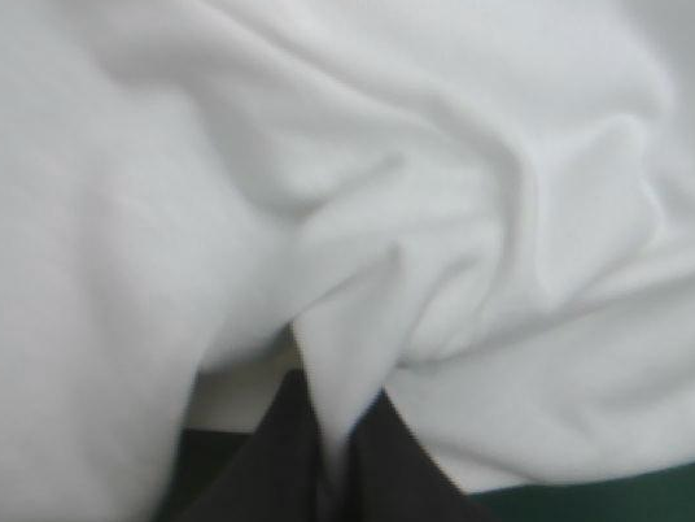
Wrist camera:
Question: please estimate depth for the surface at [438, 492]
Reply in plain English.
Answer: Looking through the camera, the surface at [438, 492] is about 7.8 centimeters away.

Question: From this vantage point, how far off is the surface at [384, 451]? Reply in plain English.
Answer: The distance between the lens and the surface at [384, 451] is 8.8 centimeters.

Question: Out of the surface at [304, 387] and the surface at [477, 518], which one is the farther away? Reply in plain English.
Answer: Of the surface at [304, 387] and the surface at [477, 518], the more remote from the camera is the surface at [304, 387].

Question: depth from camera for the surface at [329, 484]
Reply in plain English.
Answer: Looking through the camera, the surface at [329, 484] is about 10.4 centimeters away.

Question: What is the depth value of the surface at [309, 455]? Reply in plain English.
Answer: The distance from the camera to the surface at [309, 455] is 8.8 centimeters.

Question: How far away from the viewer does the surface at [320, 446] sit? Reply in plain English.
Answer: In this image, the depth of the surface at [320, 446] is roughly 10.0 centimeters.

